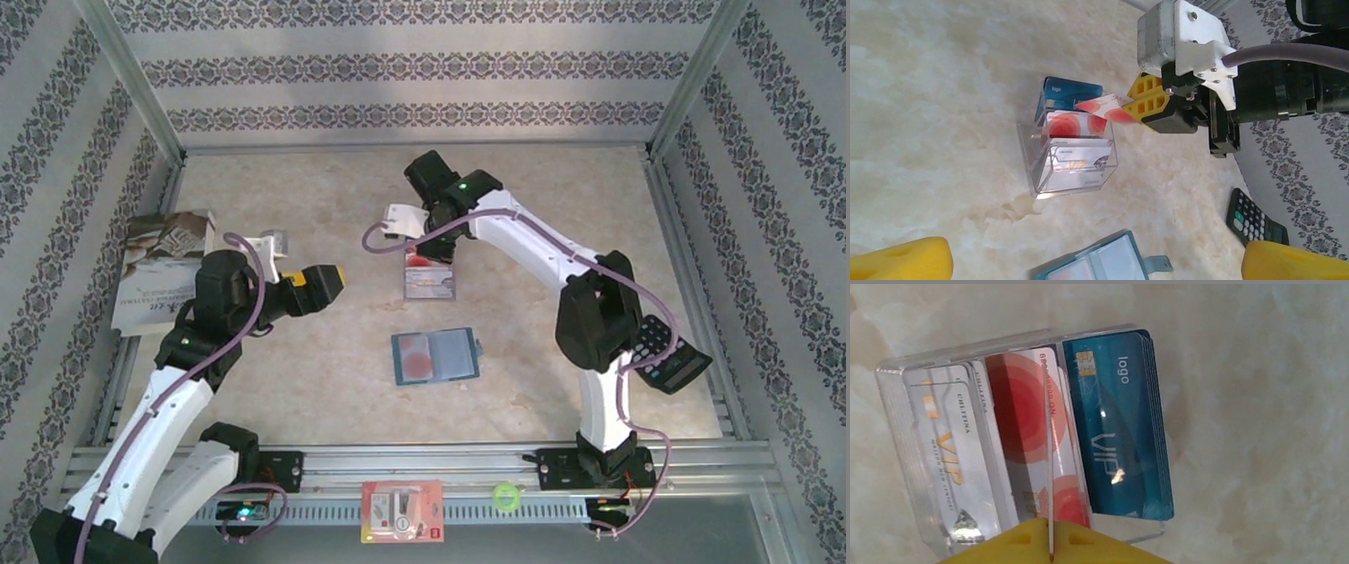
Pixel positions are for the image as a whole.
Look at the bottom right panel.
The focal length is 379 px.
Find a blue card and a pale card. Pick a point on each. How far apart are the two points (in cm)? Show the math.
Blue card: at (1119, 432), depth ≈ 16.8 cm
Pale card: at (946, 451), depth ≈ 17.7 cm
Gap across the image ≈ 8.0 cm
Depth gap = 17.7 - 16.8 = 0.9 cm
Distance = sqrt(gap across the image^2 + depth gap^2) = sqrt(8.0^2 + 0.9^2) = 8.1 cm
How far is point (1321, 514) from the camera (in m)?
0.29
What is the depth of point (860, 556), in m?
0.21
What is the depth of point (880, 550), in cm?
20.9
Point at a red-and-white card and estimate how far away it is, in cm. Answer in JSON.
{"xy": [1018, 432], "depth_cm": 16.9}
